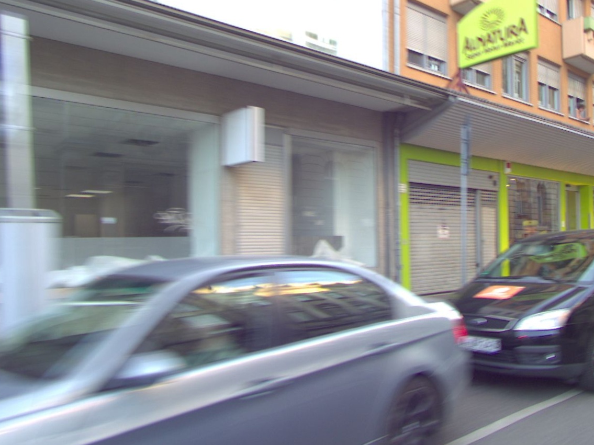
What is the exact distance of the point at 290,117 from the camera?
9297 millimetres

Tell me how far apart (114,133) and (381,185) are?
5.27 metres

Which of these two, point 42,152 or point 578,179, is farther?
point 578,179

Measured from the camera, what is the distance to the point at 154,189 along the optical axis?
1872 centimetres

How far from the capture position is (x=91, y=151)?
37.5 feet

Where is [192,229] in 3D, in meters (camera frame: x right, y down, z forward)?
(-1.80, 0.13, 9.05)

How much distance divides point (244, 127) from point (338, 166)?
376 centimetres

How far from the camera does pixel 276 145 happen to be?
911 cm

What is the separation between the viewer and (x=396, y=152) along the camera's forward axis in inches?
428

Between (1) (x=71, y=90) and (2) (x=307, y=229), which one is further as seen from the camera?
(2) (x=307, y=229)

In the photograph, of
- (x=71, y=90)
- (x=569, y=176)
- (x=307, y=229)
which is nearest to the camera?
(x=71, y=90)

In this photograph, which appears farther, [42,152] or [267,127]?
[42,152]

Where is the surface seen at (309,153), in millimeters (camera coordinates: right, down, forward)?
(275, -1511, 11878)

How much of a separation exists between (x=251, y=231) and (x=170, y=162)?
5219 mm

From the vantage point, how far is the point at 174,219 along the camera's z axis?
25.9 feet

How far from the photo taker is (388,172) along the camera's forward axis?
35.3 ft

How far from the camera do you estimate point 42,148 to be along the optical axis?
10785mm

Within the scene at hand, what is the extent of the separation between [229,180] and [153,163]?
5508 millimetres

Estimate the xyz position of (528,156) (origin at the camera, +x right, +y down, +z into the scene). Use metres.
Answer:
(6.23, -1.71, 13.83)

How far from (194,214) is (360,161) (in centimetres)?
442

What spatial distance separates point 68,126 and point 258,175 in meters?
3.24

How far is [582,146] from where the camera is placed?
46.8 ft

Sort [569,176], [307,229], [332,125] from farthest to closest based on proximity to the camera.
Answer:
[569,176] → [307,229] → [332,125]
